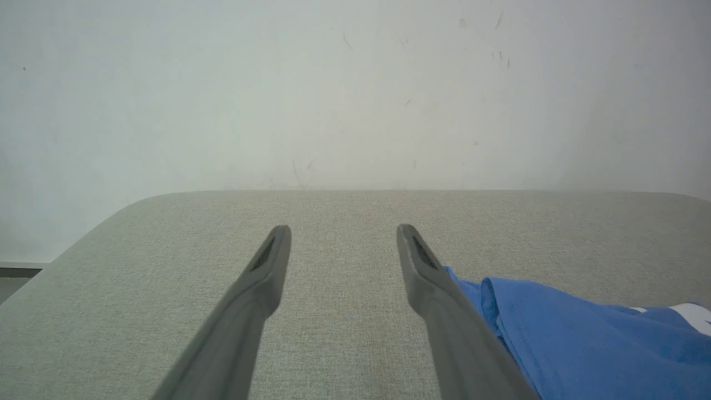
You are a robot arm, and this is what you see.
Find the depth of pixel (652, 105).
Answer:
About 53.0 cm.
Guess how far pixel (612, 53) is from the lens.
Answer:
That's 49.3 cm.
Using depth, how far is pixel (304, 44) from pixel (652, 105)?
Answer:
About 71.7 cm apart.
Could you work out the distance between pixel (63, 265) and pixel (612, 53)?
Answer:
They're about 92.5 cm apart.
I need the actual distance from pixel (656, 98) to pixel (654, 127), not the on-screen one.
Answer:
It comes to 6.4 cm.
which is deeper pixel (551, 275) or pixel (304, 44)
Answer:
Pixel (304, 44) is further away.
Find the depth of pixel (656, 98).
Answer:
Roughly 52.4 cm.
